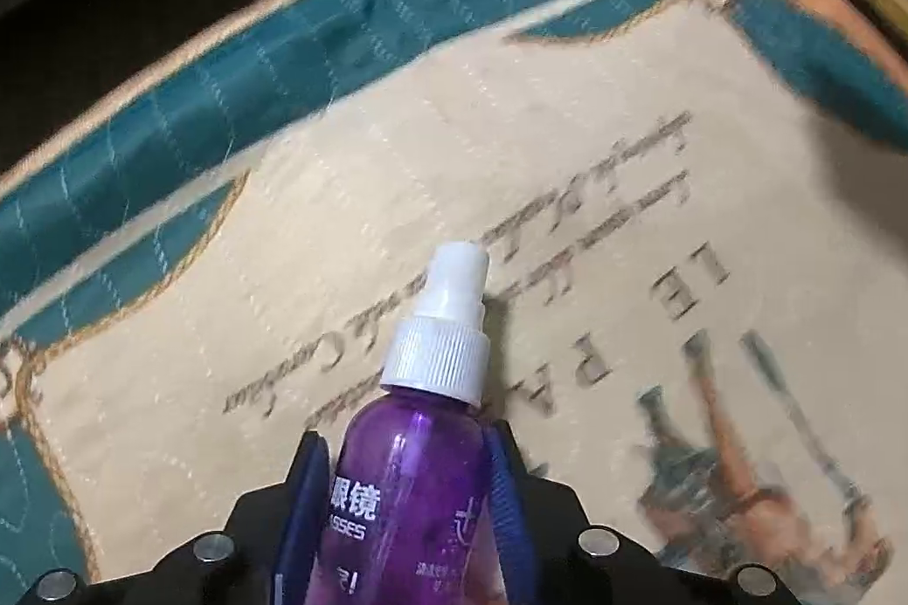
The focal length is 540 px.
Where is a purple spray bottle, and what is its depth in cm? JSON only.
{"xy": [410, 473], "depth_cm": 10.2}
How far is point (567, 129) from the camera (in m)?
0.159
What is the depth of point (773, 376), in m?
0.134
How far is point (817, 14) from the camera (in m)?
0.173
